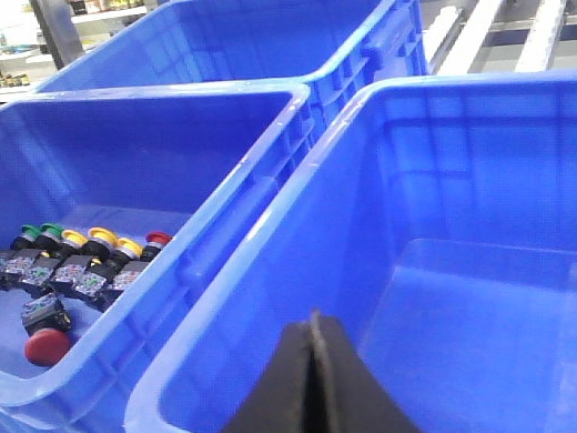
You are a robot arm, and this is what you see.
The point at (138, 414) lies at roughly 0.241 metres from the camera.
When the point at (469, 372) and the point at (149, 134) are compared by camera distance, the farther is the point at (149, 134).
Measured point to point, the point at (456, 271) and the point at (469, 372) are 0.100 metres apart.
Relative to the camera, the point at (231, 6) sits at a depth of 0.828 metres.
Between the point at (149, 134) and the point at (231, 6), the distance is 0.336 metres.
